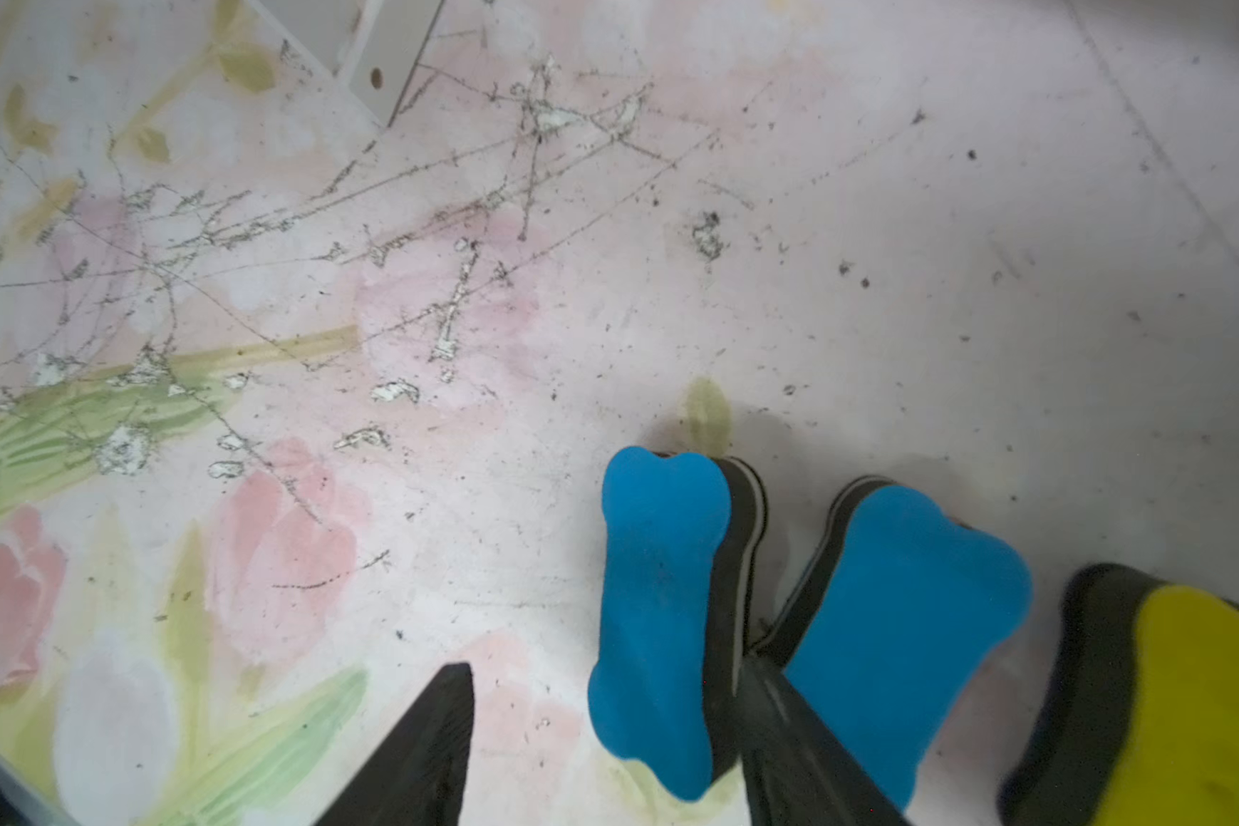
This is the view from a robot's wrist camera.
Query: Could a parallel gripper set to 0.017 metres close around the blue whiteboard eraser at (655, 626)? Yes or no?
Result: no
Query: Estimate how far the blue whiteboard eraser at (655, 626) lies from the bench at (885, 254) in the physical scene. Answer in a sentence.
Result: The bench at (885, 254) and the blue whiteboard eraser at (655, 626) are 0.111 metres apart.
